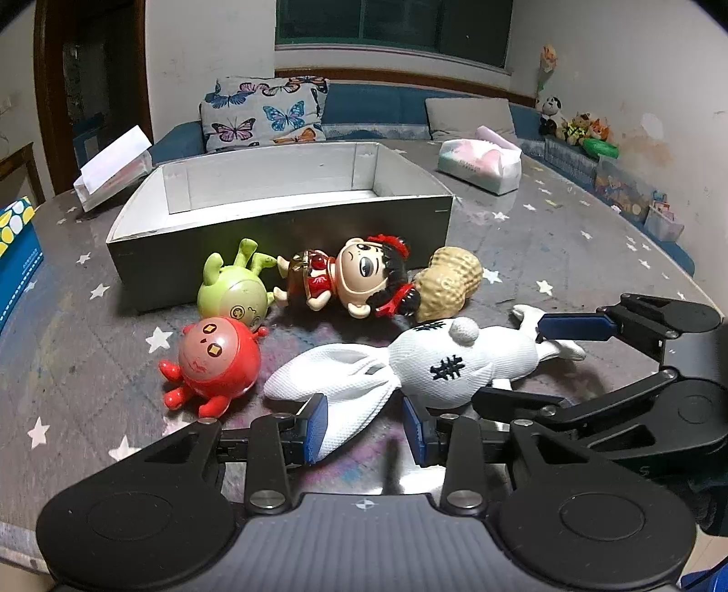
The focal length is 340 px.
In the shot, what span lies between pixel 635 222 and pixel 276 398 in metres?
1.980

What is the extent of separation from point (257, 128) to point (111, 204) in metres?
1.245

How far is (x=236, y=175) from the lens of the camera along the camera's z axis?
14.18 inches

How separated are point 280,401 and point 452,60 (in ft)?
9.863

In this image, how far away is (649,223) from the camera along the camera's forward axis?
1307 mm

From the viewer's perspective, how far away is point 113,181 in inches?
14.37

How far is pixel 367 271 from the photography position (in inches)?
8.65

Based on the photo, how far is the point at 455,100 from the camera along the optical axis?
171.8 cm

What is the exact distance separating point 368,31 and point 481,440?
9.809ft

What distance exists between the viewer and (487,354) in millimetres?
181

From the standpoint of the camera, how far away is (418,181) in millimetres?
322

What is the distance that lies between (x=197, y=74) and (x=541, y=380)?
7.216ft

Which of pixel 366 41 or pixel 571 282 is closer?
pixel 571 282

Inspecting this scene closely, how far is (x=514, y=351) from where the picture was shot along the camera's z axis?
19.4cm

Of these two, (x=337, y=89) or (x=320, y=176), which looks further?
(x=337, y=89)

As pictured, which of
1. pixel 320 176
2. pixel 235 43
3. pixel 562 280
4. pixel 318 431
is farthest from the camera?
pixel 235 43

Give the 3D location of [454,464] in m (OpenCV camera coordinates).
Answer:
(0.021, 0.034, 0.074)

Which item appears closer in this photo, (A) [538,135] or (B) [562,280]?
(B) [562,280]

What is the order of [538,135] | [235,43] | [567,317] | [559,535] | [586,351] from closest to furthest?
[559,535], [567,317], [586,351], [235,43], [538,135]

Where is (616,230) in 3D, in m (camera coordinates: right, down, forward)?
(0.435, -0.158, 0.456)

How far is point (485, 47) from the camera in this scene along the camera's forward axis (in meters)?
2.174

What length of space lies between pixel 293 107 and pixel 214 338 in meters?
1.676

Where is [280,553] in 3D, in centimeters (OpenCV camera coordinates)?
(-1.4, 3.9, 4.6)
